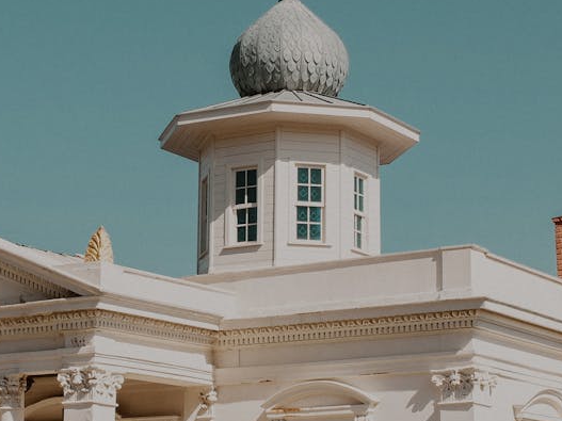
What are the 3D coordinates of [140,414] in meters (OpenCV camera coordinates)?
(-2.24, 3.24, 23.42)

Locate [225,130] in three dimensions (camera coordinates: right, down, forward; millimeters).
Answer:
(-998, -1438, 26621)

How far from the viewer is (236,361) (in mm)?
22859

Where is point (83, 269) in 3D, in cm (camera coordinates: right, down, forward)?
(-284, 84, 2121)

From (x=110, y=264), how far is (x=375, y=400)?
4325 mm

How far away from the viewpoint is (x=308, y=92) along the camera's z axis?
89.6ft

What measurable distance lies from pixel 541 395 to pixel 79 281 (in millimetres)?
7190

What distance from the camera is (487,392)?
20983mm

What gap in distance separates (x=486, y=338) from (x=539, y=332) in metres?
1.48

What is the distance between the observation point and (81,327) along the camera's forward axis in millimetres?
20953

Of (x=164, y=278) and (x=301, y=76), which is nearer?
(x=164, y=278)

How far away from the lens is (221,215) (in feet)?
87.1

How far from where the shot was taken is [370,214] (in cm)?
2679

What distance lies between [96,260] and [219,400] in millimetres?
3205

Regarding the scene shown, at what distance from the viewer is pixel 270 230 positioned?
26.0 m

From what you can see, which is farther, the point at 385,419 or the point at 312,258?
the point at 312,258

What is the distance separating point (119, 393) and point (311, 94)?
22.7 ft

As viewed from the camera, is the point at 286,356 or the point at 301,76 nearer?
the point at 286,356

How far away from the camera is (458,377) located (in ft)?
68.2

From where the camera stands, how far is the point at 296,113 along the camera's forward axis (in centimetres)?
2591

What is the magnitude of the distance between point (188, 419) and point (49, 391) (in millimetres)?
2941
